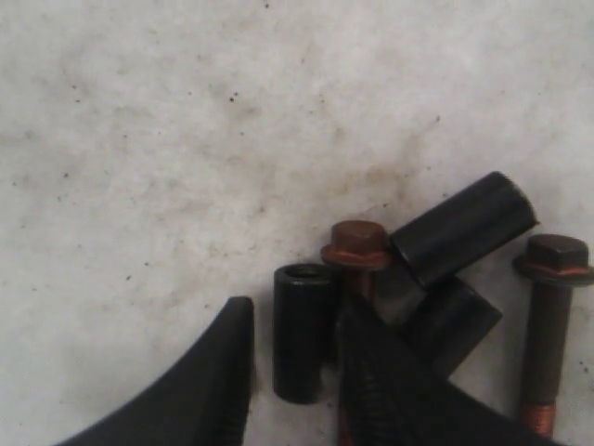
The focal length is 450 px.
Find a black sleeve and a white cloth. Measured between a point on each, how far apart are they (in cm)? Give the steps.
Black sleeve: at (304, 348), depth: about 11.8 cm
White cloth: at (139, 139), depth: about 12.7 cm
Difference in the image plane: about 7.2 cm
Depth difference = 12.7 - 11.8 = 0.9 cm
Total distance = sqrt(difference in the image plane^2 + depth difference^2) = sqrt(7.2^2 + 0.9^2) = 7.3 cm
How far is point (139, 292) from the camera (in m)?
0.133
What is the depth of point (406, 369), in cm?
8.2
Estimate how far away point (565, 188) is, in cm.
12.9
